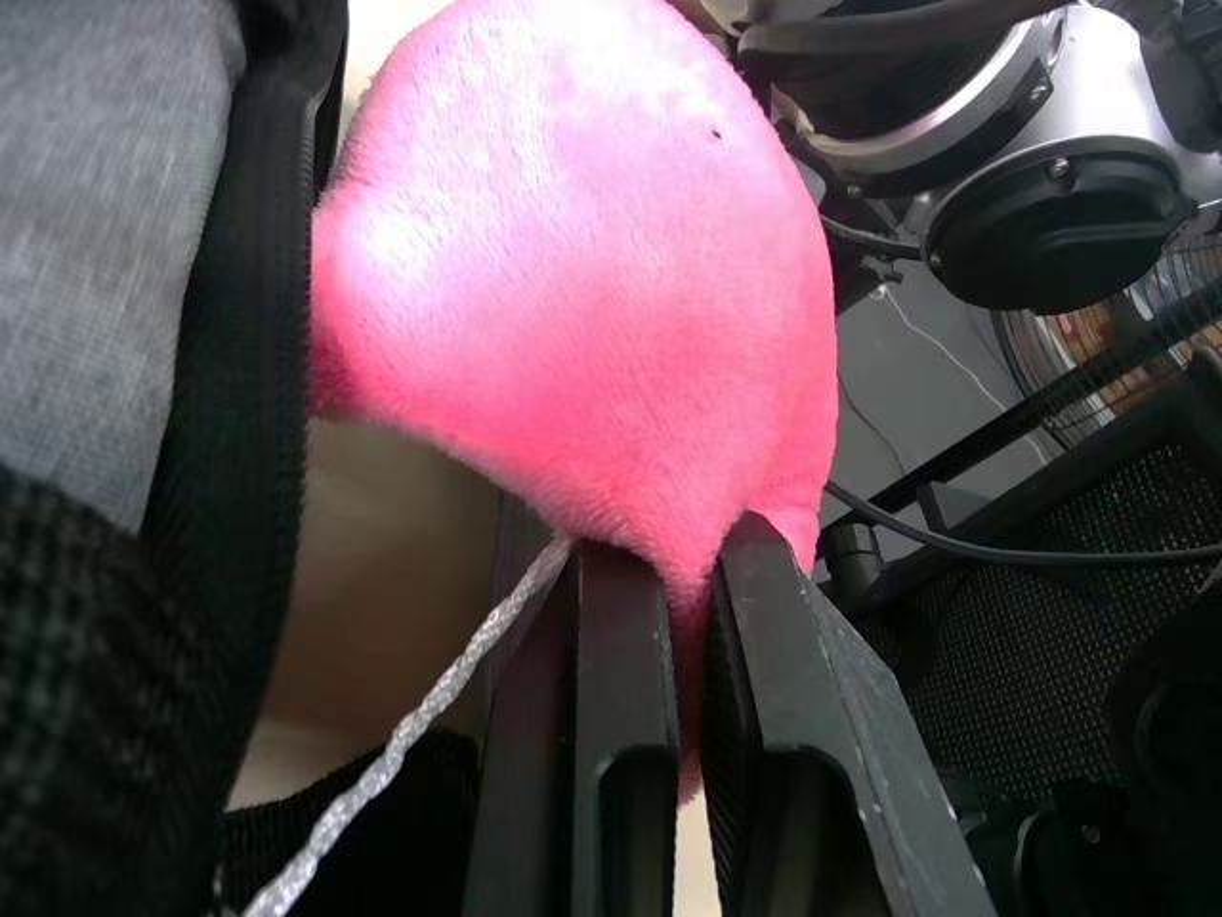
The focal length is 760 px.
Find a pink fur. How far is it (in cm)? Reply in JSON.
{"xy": [575, 276], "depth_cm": 7.6}
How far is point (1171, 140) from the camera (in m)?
0.194
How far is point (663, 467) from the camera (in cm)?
7.4
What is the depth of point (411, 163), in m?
0.077
